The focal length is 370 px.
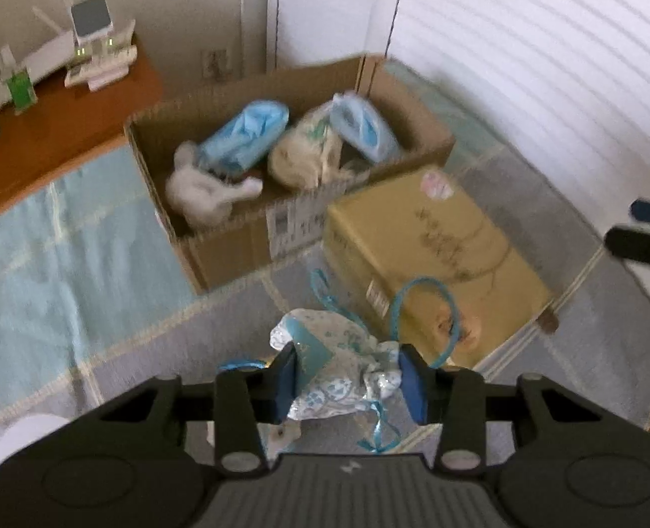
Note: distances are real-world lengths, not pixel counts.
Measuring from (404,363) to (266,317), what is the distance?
0.144 meters

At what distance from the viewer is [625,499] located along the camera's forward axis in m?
0.036

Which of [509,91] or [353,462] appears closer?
[353,462]

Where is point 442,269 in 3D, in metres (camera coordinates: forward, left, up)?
(0.210, -0.068, -0.003)

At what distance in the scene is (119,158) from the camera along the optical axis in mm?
320

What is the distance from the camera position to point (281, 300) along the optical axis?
0.853 ft

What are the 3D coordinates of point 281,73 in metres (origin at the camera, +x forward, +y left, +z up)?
(0.292, 0.040, 0.164)

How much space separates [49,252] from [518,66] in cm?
50.2

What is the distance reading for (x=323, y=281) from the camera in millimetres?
269

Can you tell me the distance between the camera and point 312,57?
0.731 m

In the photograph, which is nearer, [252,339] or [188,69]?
[252,339]

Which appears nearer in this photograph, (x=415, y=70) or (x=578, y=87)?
(x=578, y=87)

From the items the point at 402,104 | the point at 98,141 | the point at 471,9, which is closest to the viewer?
the point at 402,104

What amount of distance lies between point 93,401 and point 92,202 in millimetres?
179

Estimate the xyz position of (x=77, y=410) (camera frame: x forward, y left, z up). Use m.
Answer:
(0.204, 0.175, -0.101)

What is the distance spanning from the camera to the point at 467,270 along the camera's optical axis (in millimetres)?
211

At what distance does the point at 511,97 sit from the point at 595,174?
5.10 inches

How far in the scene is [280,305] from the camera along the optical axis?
0.258 meters

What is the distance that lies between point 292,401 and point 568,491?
0.094m

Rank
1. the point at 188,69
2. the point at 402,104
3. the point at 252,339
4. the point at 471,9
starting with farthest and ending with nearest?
the point at 188,69 → the point at 471,9 → the point at 402,104 → the point at 252,339

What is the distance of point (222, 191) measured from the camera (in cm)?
25.6

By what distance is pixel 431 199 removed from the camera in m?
0.239

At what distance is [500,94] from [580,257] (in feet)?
0.685
